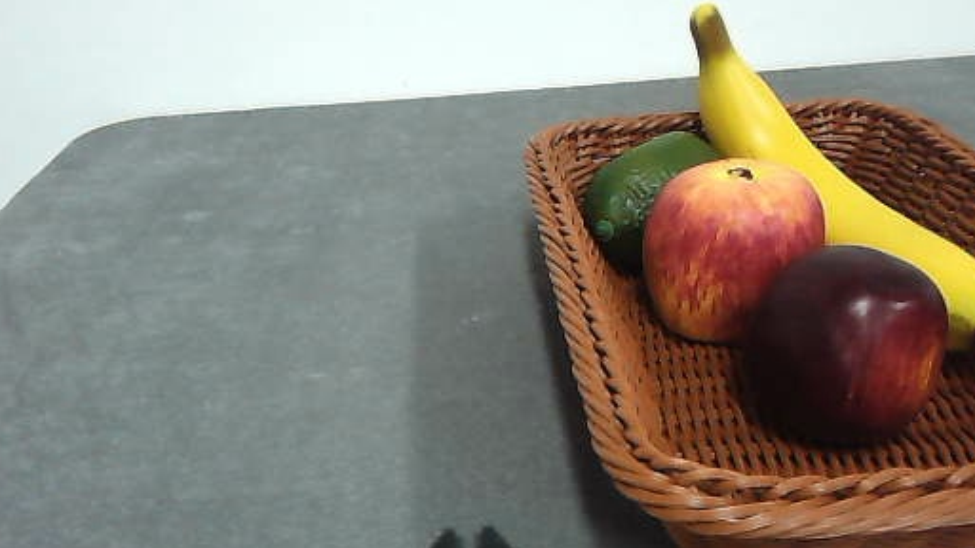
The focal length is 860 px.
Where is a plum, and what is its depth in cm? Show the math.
Location: (850, 341)
Edge pixels: (816, 441), (872, 247)
Span in the image = √((872 − 816)² + (441 − 247)²) = 202 px
Physical span ≈ 6.6 cm
Depth = focal length × physical span ÷ span in the image = 860 × 6.6 ÷ 202 = 28.1 cm
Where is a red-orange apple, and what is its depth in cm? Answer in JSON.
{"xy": [732, 244], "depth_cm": 31.8}
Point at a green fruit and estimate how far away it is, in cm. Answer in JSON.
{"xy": [637, 187], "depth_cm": 38.4}
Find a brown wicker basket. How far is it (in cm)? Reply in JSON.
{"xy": [609, 406], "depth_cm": 24.3}
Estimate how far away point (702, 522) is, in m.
0.212
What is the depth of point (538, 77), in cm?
70.9
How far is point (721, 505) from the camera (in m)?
0.211
